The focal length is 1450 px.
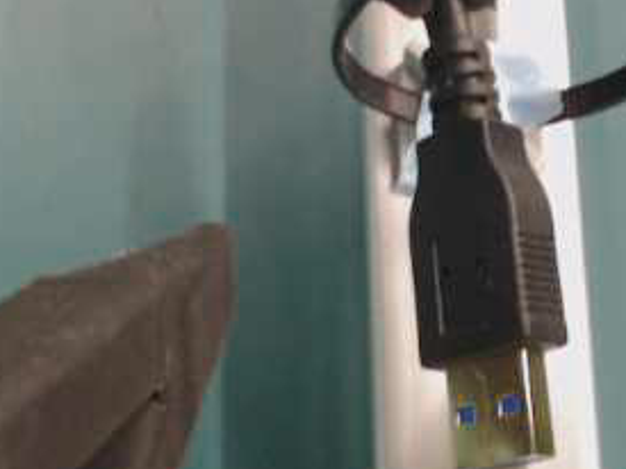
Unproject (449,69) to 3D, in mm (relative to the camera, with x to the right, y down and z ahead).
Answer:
(17, -21, 181)

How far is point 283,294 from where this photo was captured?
226mm

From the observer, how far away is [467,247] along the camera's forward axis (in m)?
0.17

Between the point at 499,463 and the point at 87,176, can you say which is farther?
the point at 87,176

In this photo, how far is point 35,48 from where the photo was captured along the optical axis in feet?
0.78

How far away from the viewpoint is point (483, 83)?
18.0 cm

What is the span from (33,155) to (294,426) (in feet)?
0.20

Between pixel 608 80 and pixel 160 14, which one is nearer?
pixel 608 80

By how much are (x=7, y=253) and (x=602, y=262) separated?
0.304 feet

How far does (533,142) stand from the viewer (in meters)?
0.19

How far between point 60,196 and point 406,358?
0.06 m

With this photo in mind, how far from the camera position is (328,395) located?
22.1 cm

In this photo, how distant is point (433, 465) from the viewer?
0.20 m

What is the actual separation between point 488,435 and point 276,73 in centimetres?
9.1

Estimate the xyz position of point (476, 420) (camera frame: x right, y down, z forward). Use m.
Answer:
(0.019, 0.021, 0.166)

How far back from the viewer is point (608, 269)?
0.749ft

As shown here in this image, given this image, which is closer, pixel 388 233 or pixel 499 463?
pixel 499 463
